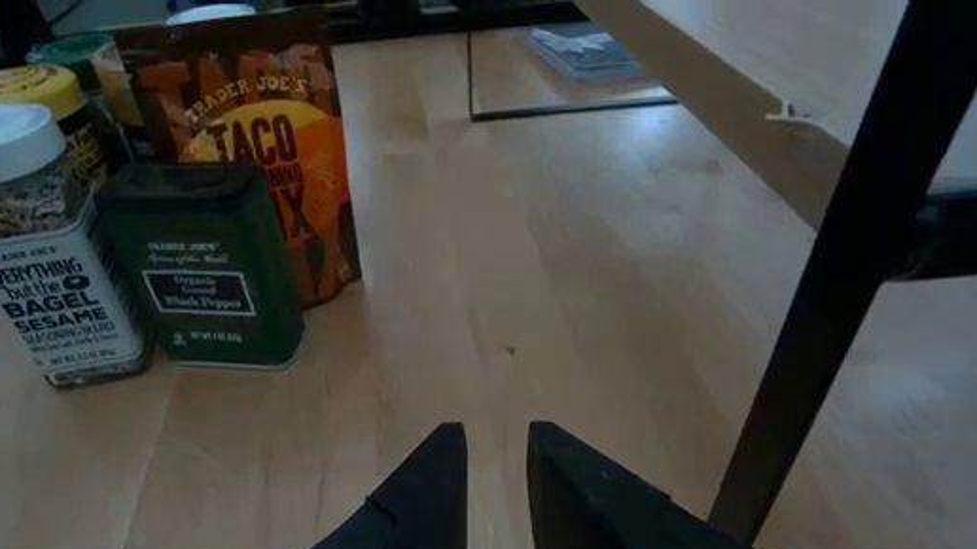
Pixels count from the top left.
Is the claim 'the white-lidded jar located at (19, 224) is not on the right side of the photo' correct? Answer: yes
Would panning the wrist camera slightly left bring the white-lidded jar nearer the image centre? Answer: yes
